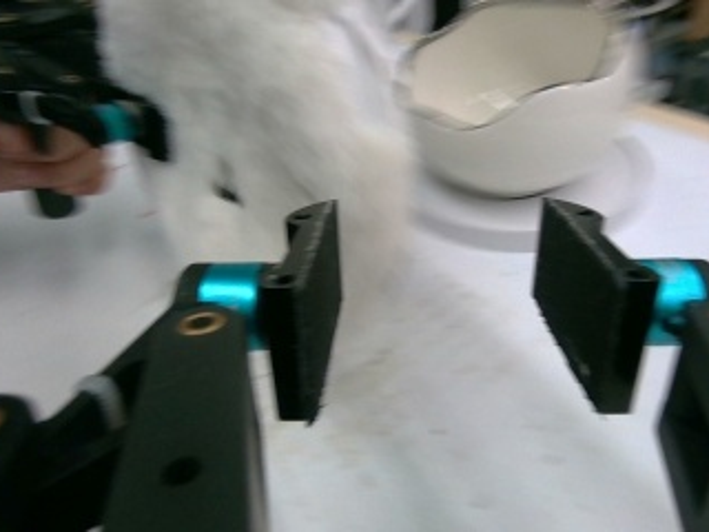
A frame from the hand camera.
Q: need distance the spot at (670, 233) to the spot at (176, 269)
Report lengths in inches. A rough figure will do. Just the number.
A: 11
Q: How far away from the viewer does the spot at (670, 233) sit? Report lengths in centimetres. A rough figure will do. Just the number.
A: 26
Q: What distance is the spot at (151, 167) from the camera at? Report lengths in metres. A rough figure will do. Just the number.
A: 0.21
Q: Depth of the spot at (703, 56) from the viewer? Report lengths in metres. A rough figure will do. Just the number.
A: 1.21
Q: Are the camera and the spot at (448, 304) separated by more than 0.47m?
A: no
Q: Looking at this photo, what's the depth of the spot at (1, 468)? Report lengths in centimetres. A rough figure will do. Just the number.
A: 5
